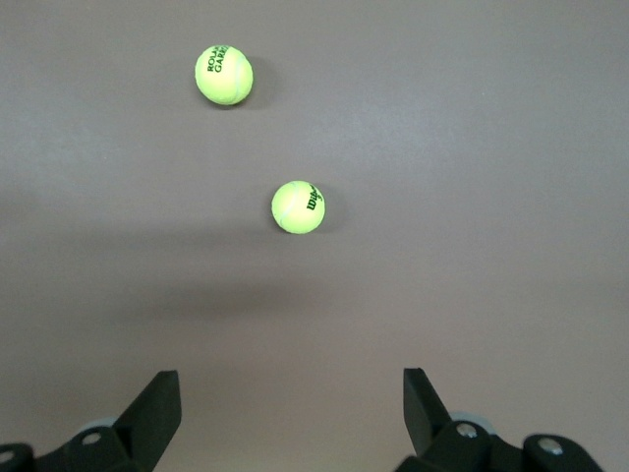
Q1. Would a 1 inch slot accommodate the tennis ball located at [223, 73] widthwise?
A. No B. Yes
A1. A

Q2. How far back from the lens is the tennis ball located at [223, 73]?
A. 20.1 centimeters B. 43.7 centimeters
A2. B

